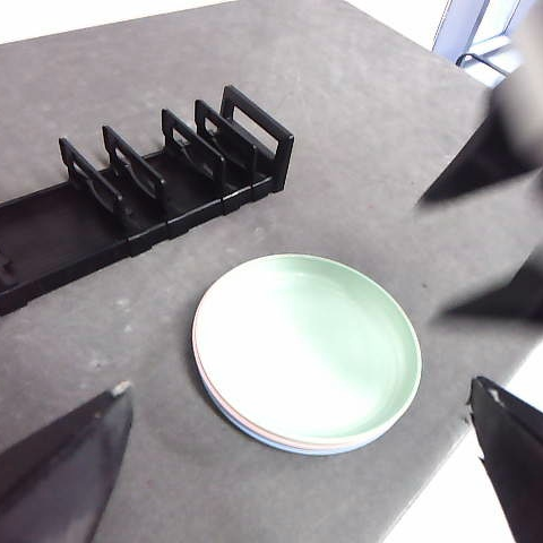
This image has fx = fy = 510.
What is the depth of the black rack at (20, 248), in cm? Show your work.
Real size ≈ 12.7 cm
Edges: (66, 139), (120, 258)
Size in pixels = sqrt((120 - 66)^2 + (258 - 139)^2) = 131 px
Distance from the camera = focal length * real size / size in pixels = 510 * 12.7 / 131 = 49.4 cm
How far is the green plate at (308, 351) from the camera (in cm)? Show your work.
Real size ≈ 20.8 cm
Edges: (195, 350), (419, 350)
Size in pixels = 419 - 195 = 224 px
Distance from the camera = focal length * real size / size in pixels = 510 * 20.8 / 224 = 47.4 cm
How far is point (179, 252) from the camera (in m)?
0.544
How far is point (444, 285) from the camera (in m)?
0.595
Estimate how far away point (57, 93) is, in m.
0.682
